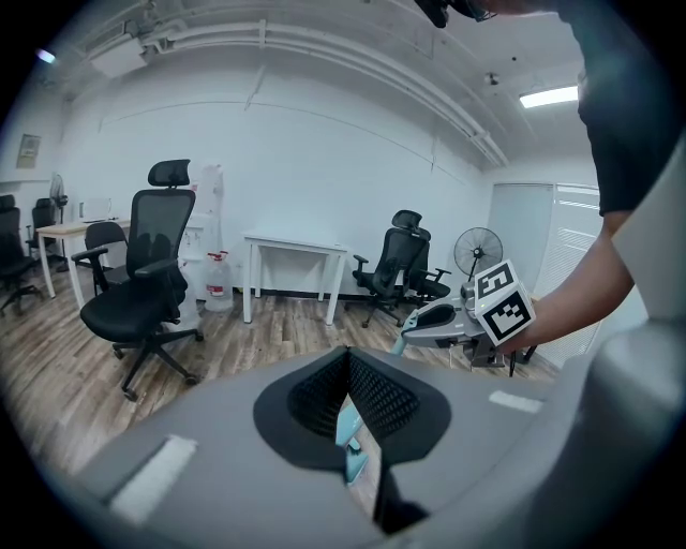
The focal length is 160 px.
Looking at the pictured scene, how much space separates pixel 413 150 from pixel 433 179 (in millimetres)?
472

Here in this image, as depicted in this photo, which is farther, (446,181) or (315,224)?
(446,181)

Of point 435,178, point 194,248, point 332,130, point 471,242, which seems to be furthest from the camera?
point 471,242

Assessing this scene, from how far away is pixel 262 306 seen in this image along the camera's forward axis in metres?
1.492

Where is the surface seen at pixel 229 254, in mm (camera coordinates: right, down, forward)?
(-1158, -180, 1450)

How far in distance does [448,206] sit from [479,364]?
2.496 m

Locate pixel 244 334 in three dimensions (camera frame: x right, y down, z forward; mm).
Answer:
(-755, 473, 1085)

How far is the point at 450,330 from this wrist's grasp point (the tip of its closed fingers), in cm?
16.6

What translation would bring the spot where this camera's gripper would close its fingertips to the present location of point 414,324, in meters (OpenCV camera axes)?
(0.111, 0.035, 0.146)

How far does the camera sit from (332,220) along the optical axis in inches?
65.13

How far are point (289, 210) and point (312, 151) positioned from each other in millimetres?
641

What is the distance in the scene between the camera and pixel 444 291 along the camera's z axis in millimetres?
1727

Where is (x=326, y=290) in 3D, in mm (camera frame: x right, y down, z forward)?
(-201, 205, 1855)

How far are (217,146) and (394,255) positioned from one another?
6.625ft

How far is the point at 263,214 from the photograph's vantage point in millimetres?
1443

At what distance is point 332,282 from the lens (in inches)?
72.73

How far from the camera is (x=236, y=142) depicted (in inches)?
44.72

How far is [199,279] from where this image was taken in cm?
118.5

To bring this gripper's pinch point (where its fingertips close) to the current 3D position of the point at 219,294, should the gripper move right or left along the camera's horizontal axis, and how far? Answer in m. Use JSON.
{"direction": "left", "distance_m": 1.089}

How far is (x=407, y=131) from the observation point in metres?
1.549

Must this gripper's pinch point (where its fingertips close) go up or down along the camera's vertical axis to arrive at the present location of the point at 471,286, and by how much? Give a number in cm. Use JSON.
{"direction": "up", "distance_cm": 3.1}

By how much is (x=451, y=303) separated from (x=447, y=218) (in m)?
2.411

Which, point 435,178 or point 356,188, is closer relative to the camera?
point 356,188

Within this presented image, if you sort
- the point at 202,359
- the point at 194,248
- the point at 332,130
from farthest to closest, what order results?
the point at 332,130 → the point at 194,248 → the point at 202,359

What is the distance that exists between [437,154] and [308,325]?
264.5 cm

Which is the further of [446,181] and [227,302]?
[446,181]

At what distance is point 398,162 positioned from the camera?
64.68 inches
